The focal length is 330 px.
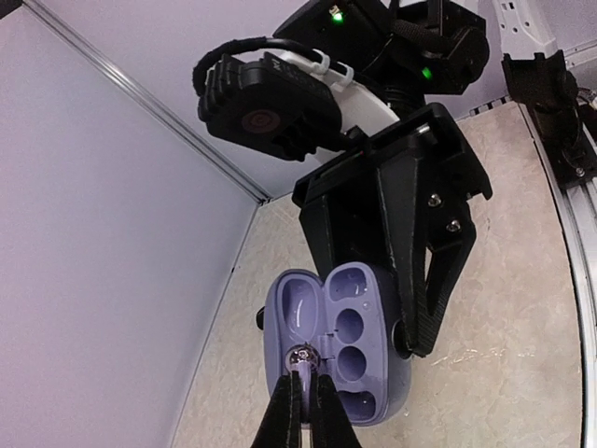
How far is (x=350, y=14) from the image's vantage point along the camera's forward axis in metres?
0.17

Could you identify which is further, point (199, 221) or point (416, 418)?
point (199, 221)

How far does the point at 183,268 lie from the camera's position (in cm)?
76.1

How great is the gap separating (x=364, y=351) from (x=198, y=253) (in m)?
0.74

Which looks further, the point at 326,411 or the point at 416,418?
the point at 416,418

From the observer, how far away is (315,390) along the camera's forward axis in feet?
0.27

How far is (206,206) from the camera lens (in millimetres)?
854

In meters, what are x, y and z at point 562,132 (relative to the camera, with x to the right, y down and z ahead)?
(0.352, -0.124, 0.332)

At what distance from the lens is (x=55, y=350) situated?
1.615ft

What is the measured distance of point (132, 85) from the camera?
74.1 centimetres

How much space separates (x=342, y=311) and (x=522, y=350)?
0.933 ft

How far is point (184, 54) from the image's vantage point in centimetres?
66.0

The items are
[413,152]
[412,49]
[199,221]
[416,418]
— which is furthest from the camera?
[199,221]

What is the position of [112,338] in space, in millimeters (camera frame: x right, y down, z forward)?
(-393, 238, 588)

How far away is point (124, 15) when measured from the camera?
1.925 feet

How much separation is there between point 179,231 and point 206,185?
15.9cm

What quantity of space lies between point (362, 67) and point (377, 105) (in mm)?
57
